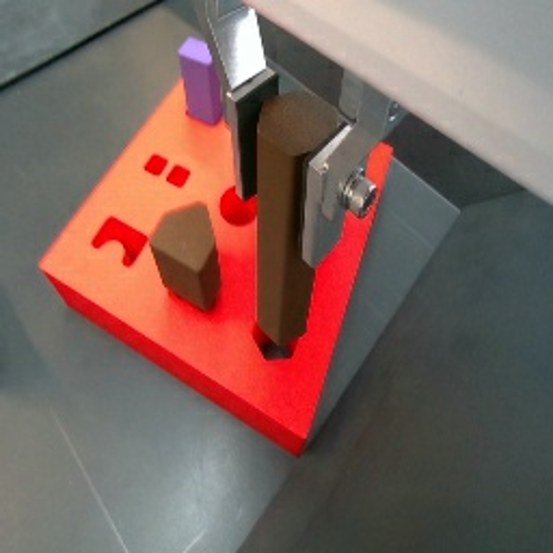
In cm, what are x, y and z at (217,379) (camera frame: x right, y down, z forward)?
(-3.7, 5.3, 23.2)

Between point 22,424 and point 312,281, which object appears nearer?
point 312,281

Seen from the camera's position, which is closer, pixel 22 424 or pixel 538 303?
pixel 538 303

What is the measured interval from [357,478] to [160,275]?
166 mm

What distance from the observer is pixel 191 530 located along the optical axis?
9.33 inches

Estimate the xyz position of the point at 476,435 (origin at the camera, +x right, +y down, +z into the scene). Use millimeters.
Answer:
(115, 66, 186)

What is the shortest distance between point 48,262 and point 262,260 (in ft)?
0.660

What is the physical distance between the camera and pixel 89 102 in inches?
16.59

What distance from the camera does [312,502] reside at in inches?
8.66

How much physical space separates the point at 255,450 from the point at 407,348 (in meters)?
0.133

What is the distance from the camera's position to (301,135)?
0.123 m

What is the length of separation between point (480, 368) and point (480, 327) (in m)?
0.032

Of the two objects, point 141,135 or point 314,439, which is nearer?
point 314,439

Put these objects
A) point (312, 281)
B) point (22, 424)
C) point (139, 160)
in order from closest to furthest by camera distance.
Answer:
point (312, 281), point (22, 424), point (139, 160)

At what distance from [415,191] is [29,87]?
0.490 metres

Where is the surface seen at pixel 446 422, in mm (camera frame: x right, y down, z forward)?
(106, 66, 202)

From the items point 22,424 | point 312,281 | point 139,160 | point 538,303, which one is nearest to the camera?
point 312,281

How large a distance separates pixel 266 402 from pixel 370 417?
0.249 feet

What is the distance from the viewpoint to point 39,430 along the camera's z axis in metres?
0.262

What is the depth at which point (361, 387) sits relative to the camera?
0.873ft

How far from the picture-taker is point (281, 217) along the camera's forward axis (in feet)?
0.450

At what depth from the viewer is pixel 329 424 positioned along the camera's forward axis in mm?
260

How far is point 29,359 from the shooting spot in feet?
0.934
